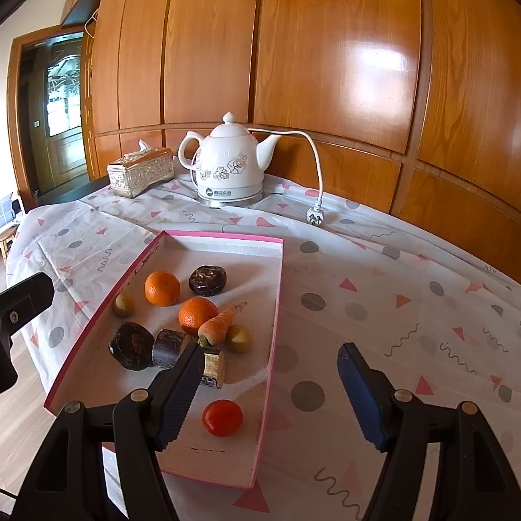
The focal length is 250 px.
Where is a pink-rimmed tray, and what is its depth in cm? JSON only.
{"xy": [89, 377], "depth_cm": 18.2}
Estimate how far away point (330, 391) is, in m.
0.204
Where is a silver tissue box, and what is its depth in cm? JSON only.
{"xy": [134, 172], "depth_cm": 52.0}
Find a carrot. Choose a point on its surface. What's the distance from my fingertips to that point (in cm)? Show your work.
Where the fingertips would meet: at (272, 347), depth ≈ 12.9 cm
Carrot: at (212, 332), depth ≈ 20.0 cm
Ahead = object depth - fingertip depth = 20.0 - 12.9 = 7.1 cm
Right of the fingertips ≈ -5.0 cm
Down from the fingertips ≈ 0.7 cm
Distance = √(ahead² + right² + down²) = √(7.1² + (-5.0)² + 0.7²) = 8.7 cm
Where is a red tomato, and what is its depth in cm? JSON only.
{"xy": [223, 414], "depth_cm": 15.7}
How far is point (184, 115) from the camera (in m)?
0.609
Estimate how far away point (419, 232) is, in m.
0.428
